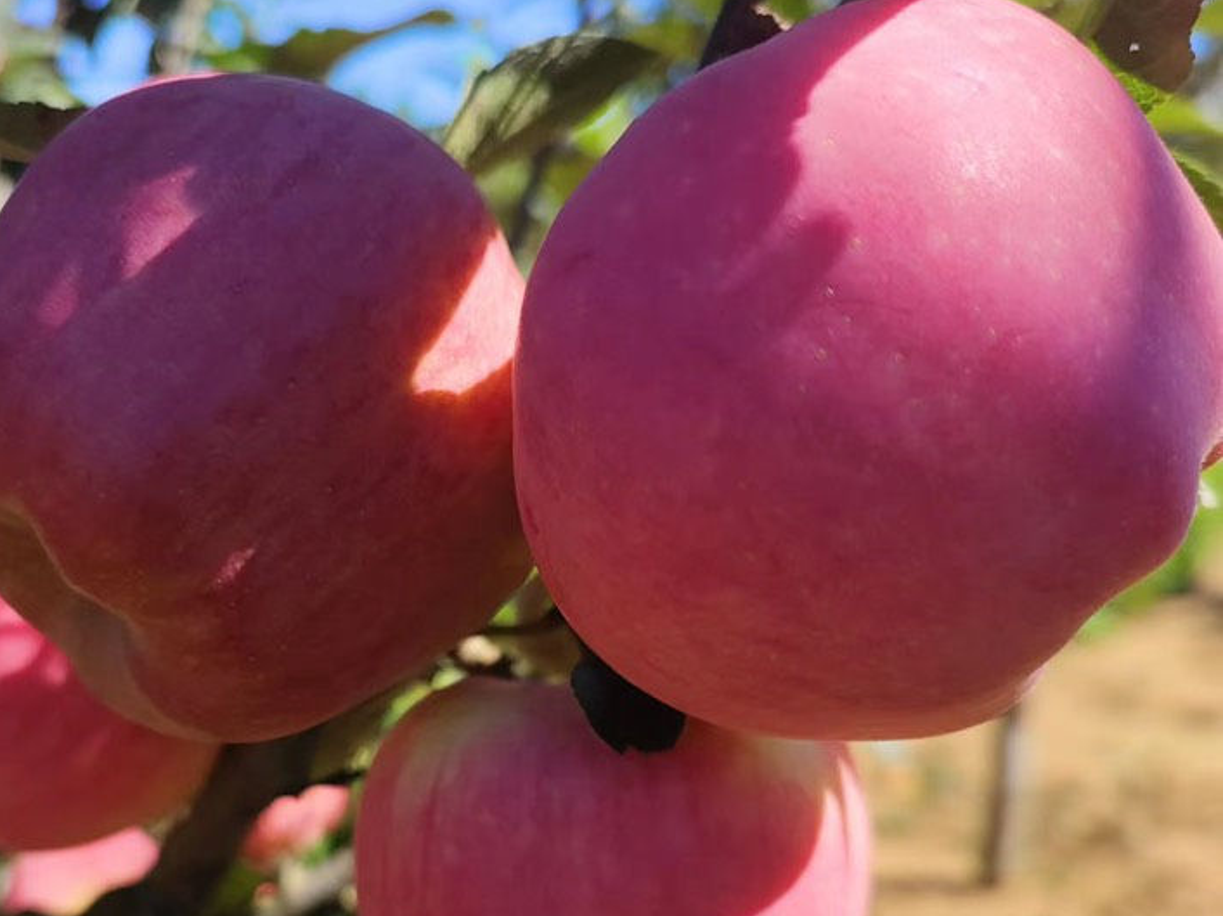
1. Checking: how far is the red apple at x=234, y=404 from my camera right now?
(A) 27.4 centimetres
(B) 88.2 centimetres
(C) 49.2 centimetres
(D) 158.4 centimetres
(A) 27.4 centimetres
